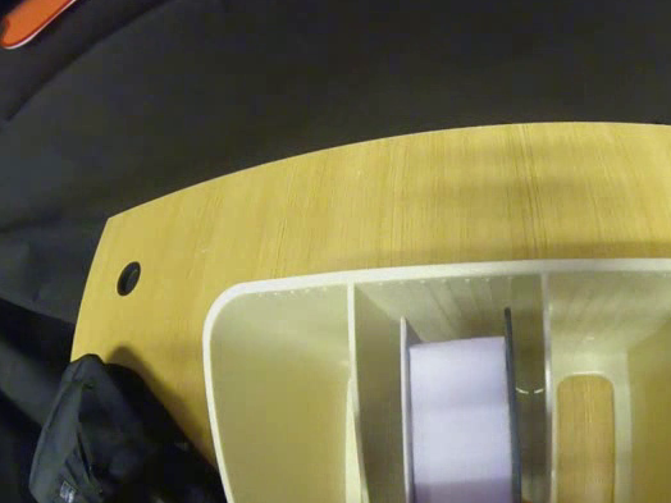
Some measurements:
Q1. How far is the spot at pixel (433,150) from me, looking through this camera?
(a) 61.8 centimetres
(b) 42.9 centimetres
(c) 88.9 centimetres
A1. (b) 42.9 centimetres

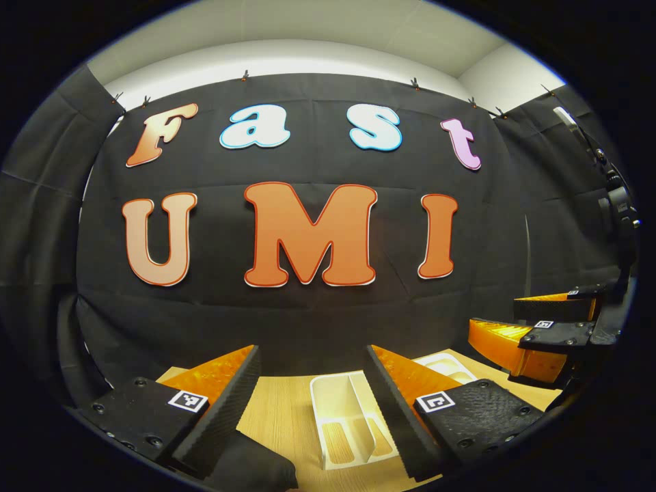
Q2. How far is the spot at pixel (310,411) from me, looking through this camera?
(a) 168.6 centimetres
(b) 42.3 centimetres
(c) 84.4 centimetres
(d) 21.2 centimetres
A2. (b) 42.3 centimetres

